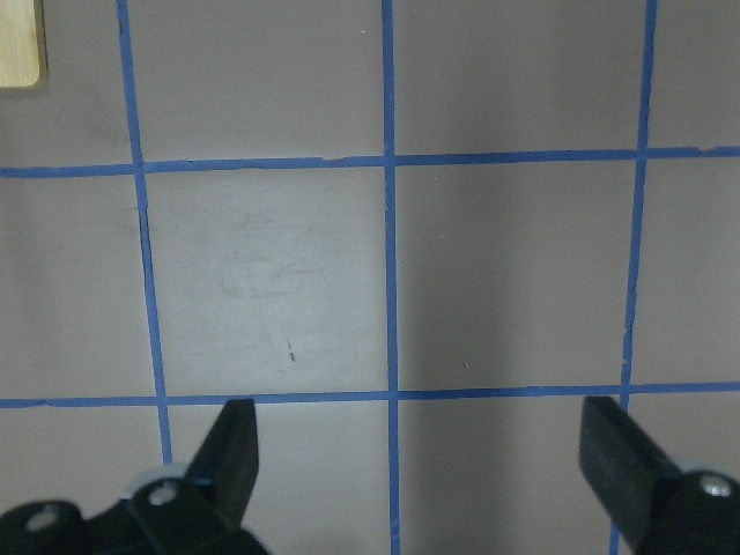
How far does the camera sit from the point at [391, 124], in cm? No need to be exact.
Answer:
51 cm.
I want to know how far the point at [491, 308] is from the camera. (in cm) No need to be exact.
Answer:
54 cm.
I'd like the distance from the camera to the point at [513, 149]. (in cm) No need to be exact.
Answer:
51 cm.
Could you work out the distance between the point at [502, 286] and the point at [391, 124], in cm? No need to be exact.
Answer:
19 cm.
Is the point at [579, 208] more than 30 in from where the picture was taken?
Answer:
Nope.
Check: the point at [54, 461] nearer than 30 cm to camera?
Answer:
Nope.
